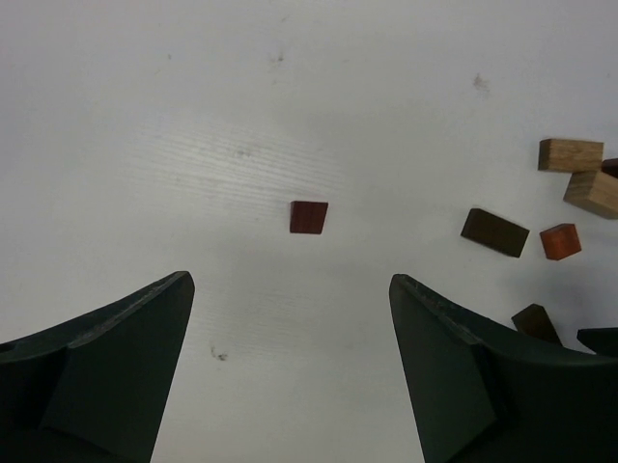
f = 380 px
The dark brown block at pixel (486, 229): still ahead of the fingertips after they advance 0.076 m in the direction they face? (yes/no) Yes.
How far forward is the small reddish-brown wood block at pixel (561, 240), measured from the fingertips along where the gripper points? A rough figure will do. 0.15 m more.
Determine the left-right offset of the dark brown block at pixel (486, 229) from the fingertips. A rough figure will do. It's 0.18 m right.
Do we move right or left to line up with the small reddish-brown wood block at pixel (561, 240)? Going by the photo, right.
